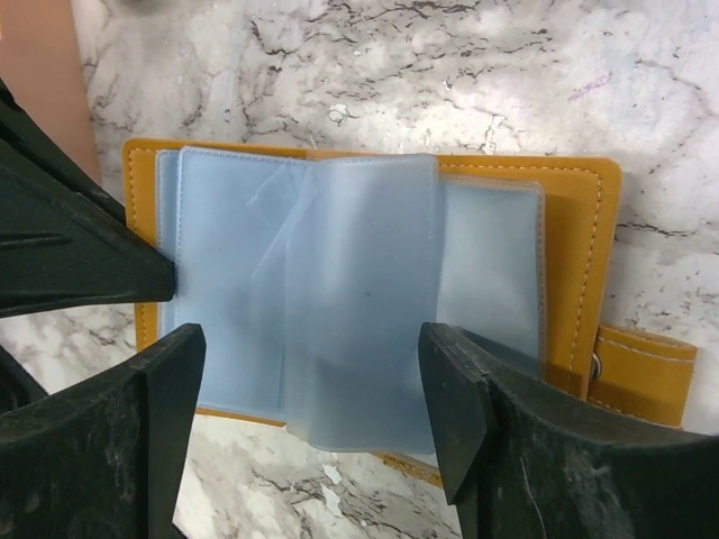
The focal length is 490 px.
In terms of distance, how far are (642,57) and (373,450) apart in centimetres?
13.2

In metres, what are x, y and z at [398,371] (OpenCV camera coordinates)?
(0.012, 0.031, 0.149)

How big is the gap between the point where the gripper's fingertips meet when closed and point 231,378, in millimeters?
40

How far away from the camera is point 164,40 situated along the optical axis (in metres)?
0.234

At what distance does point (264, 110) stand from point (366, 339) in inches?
4.22

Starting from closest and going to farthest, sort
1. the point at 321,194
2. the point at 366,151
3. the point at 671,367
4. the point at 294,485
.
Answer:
the point at 671,367, the point at 321,194, the point at 366,151, the point at 294,485

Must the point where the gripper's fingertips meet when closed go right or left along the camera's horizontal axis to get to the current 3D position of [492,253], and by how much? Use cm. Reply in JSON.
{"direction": "right", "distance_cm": 5.0}

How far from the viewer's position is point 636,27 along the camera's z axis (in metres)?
0.124

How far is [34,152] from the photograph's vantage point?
0.494 feet

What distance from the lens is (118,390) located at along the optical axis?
3.46 inches

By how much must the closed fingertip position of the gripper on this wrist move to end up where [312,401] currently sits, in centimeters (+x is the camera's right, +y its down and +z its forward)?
(-0.1, 2.3, 0.5)

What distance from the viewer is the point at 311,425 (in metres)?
0.156

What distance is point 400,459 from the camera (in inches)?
6.60

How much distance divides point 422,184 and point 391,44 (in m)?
0.059

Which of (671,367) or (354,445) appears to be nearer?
(671,367)

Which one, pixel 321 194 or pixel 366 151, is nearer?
pixel 321 194

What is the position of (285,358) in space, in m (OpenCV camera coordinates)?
(-0.025, 0.030, 0.161)

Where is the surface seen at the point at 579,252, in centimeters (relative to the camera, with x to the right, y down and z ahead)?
(5.4, -0.4, 12.3)

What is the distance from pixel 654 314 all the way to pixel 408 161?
0.074 metres

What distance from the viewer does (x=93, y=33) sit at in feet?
0.892

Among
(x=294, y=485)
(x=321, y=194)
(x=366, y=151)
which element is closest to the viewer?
(x=321, y=194)

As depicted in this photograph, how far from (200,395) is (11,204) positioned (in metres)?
0.087

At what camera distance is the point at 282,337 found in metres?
0.160

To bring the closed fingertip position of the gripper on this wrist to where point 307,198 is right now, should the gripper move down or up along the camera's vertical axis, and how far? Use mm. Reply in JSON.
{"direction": "up", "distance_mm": 41}

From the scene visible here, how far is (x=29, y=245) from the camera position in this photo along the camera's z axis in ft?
0.492

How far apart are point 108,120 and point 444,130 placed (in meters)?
0.206

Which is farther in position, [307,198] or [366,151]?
[366,151]
